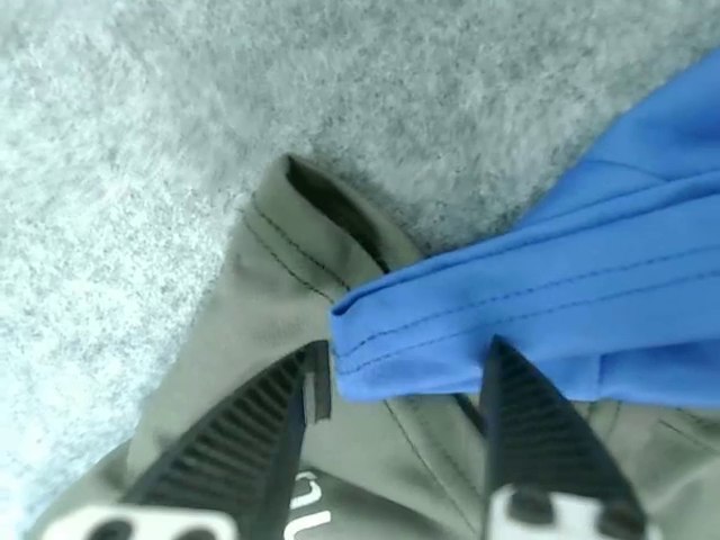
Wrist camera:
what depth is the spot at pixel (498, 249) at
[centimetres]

about 12.0 centimetres

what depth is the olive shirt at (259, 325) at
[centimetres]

about 14.2 centimetres

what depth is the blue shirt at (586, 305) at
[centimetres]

about 11.6 centimetres

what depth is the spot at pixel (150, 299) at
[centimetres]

about 15.5 centimetres

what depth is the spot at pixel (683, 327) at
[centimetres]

about 11.3 centimetres

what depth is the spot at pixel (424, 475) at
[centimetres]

about 14.2 centimetres

